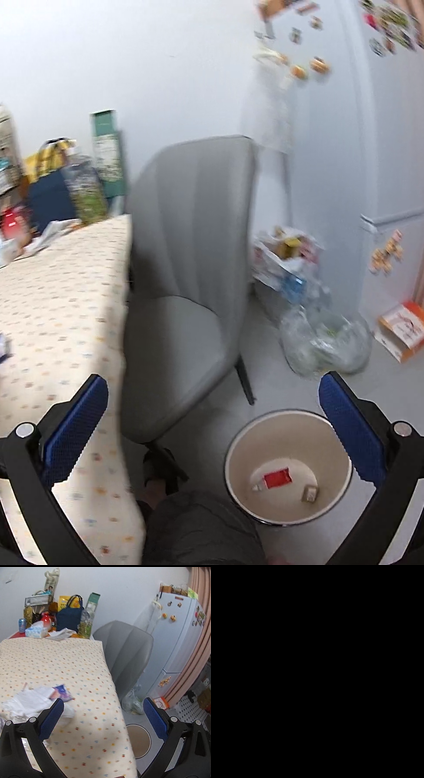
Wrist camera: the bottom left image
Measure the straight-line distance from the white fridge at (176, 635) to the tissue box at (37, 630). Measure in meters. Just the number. 1.132
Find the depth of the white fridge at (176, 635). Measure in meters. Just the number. 0.745
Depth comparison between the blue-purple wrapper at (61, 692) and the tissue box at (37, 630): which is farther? tissue box
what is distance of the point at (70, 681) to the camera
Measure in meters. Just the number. 0.307
